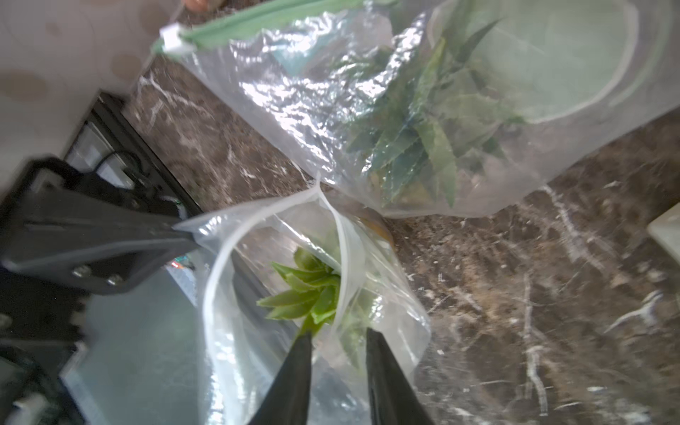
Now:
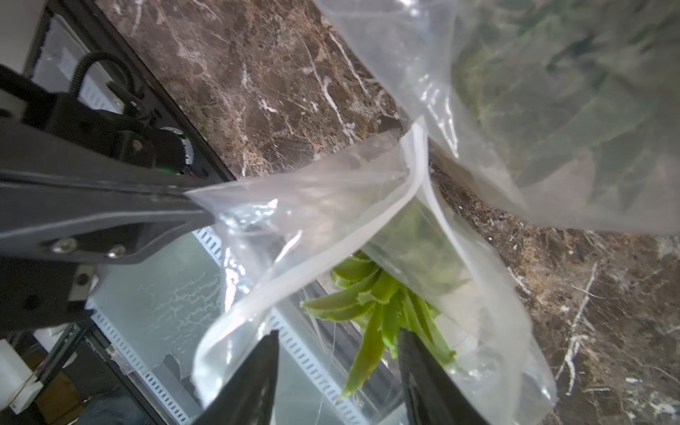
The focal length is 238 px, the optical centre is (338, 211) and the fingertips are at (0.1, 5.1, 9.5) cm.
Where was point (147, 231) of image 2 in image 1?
[140, 261]
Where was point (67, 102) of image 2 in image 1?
[90, 177]
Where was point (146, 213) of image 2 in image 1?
[145, 241]
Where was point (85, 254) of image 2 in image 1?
[93, 279]
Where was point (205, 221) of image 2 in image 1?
[186, 248]
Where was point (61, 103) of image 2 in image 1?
[86, 178]
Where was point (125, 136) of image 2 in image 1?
[127, 197]
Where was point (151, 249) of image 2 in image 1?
[140, 277]
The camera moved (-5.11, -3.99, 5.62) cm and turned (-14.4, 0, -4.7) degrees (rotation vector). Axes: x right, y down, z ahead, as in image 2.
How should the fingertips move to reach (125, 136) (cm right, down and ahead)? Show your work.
In image 1: (127, 197)
Lens distortion: small, but non-square pixels can throw off triangulation
Depth ≈ 14.1 cm
Right of the camera ≈ -12.6 cm
Down from the camera ≈ -4.1 cm
From the fingertips = (right, down, depth) − fingertips = (-12.6, -4.1, 14.1) − (0.1, 5.1, 9.5) = (-12.7, -9.2, 4.6) cm
Between the fingers? no
